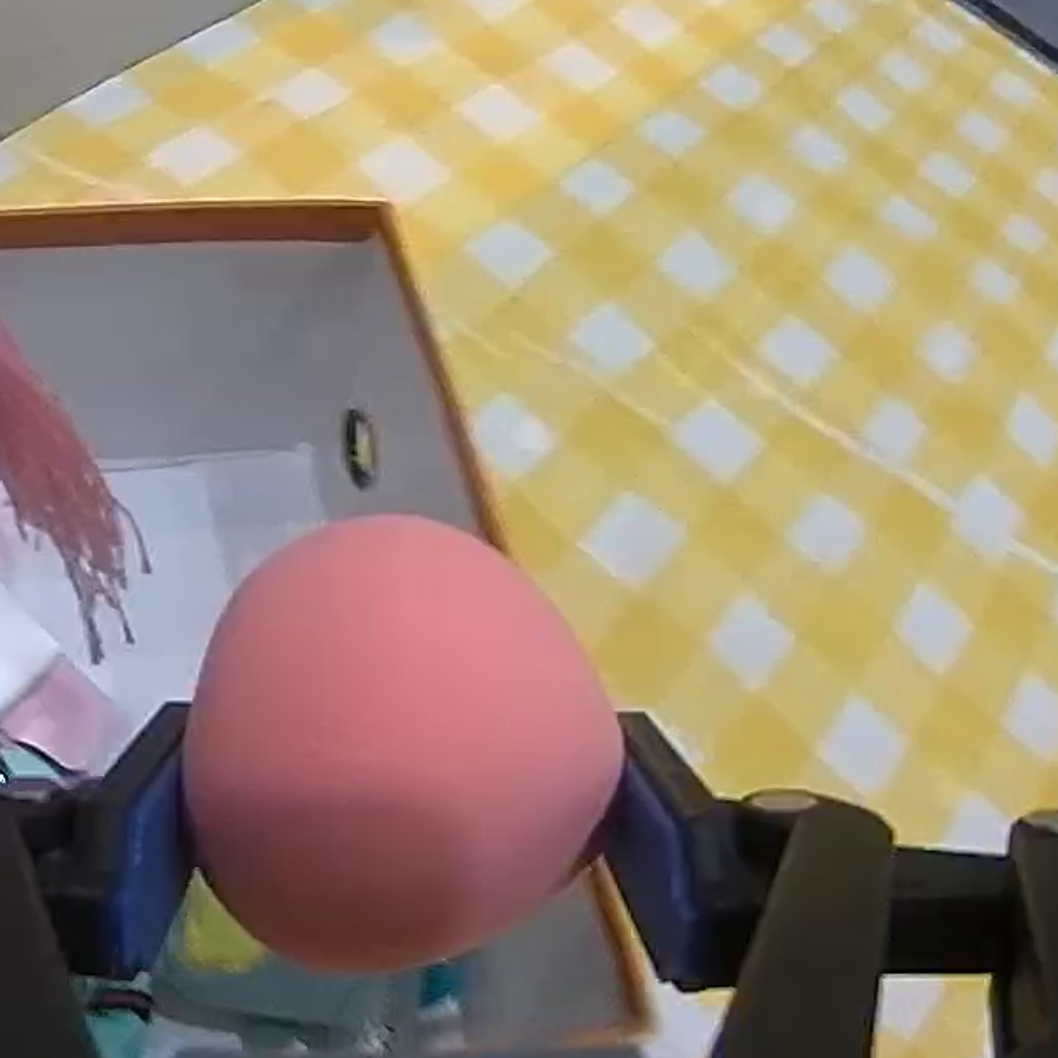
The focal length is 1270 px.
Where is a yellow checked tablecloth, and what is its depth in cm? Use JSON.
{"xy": [849, 314], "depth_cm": 50.4}
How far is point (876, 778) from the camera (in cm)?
38.2
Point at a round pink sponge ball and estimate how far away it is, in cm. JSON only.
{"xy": [405, 768], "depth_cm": 12.1}
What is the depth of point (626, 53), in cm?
56.6
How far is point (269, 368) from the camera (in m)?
0.358
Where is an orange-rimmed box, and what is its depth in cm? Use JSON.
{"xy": [414, 333], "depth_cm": 30.0}
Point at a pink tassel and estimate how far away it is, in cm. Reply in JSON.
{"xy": [26, 432], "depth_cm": 15.7}
